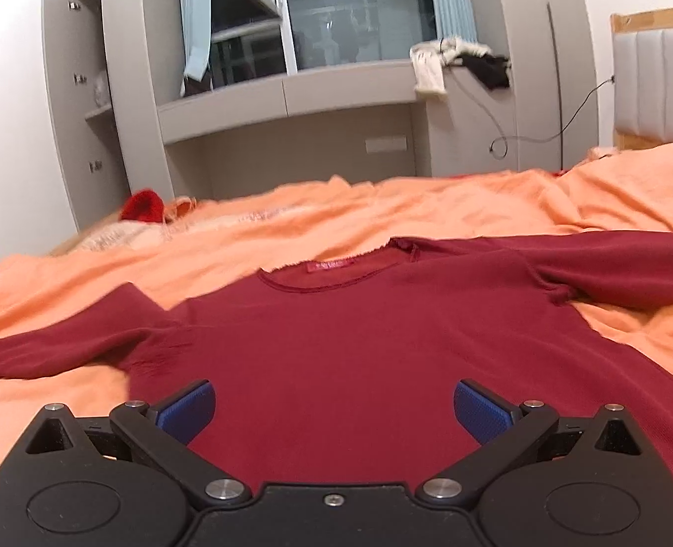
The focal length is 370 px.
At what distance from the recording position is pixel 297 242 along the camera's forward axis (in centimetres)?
57.2

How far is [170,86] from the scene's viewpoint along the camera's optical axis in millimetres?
1757

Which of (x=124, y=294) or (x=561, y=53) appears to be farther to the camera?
(x=561, y=53)

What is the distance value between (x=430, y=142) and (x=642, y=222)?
143.7 cm

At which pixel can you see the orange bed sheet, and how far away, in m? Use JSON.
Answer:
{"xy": [429, 209], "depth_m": 0.635}

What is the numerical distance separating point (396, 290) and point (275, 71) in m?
2.328

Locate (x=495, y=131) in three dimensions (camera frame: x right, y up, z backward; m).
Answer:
(0.787, 0.717, -1.634)

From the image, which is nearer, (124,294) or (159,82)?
(124,294)

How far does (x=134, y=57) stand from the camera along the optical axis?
4.937 ft

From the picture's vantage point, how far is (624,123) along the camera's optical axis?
1051 mm

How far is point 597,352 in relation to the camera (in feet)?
0.763

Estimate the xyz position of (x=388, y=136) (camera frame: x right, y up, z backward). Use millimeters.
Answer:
(318, 845, -2162)

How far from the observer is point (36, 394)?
0.905 ft

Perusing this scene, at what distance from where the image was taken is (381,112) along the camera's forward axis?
6.903 ft

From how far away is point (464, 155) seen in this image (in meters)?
1.703

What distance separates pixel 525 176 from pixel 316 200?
2.212ft

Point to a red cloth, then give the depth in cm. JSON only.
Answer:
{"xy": [144, 207], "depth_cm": 121.1}

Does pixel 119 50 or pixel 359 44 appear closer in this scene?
pixel 119 50

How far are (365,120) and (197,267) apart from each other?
1874 millimetres
